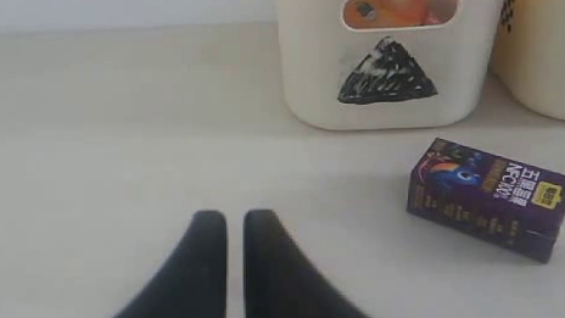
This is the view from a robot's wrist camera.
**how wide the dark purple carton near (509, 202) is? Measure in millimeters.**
56 millimeters

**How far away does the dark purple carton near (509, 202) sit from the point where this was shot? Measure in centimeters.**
35.5 centimeters

